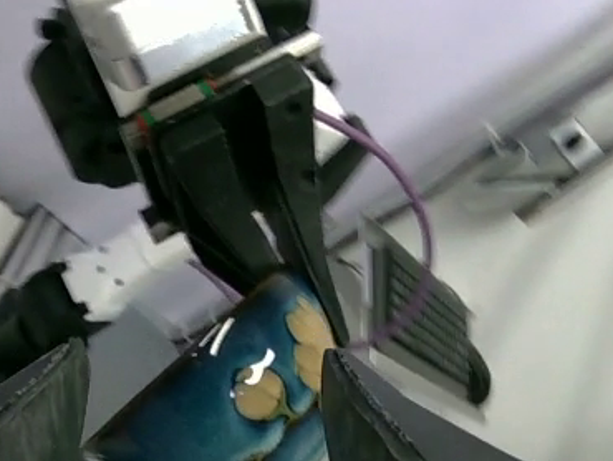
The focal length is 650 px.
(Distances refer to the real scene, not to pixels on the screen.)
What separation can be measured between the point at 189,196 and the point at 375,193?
737 mm

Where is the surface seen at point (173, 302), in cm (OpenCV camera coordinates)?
(-20.9, 11.3, 99.4)

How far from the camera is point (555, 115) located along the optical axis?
833 mm

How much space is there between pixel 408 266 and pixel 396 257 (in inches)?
1.51

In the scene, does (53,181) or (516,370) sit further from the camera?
(516,370)

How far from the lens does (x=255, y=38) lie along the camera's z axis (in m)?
0.227

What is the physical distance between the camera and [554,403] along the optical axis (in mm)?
1295

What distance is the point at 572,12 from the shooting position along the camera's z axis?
2.797 ft

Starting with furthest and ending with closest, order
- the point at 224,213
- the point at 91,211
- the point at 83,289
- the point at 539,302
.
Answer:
the point at 539,302
the point at 91,211
the point at 83,289
the point at 224,213

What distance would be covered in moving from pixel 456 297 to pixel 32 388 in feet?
3.268

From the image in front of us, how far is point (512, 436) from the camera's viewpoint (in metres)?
1.341

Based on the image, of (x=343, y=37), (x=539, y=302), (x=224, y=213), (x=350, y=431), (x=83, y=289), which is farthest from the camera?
(x=539, y=302)

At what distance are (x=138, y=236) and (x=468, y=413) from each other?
66.3 centimetres

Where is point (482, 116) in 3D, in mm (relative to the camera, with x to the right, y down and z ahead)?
(223, -144, 877)

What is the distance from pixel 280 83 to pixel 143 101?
1.90 inches

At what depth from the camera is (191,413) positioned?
0.210 metres

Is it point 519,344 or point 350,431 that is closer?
point 350,431

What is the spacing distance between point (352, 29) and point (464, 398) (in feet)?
1.858

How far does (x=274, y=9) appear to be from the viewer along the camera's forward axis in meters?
0.326

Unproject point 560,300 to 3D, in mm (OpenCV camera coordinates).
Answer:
(429, 122, 1153)

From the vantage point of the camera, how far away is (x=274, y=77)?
23.1 cm

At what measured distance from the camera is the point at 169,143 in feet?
0.717
